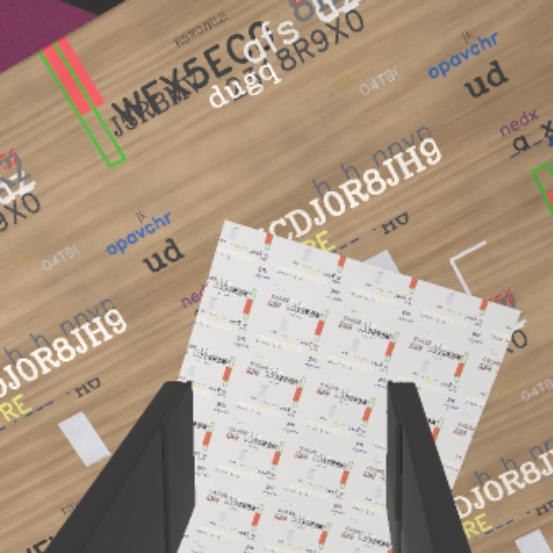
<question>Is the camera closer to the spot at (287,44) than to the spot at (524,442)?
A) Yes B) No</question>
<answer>A</answer>
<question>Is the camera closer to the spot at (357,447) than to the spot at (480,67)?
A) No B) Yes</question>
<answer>A</answer>
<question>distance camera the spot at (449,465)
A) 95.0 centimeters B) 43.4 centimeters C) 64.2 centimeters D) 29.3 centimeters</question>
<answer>B</answer>
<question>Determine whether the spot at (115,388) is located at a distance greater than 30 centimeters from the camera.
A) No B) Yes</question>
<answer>B</answer>
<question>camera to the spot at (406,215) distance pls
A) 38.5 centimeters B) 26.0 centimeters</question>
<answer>A</answer>
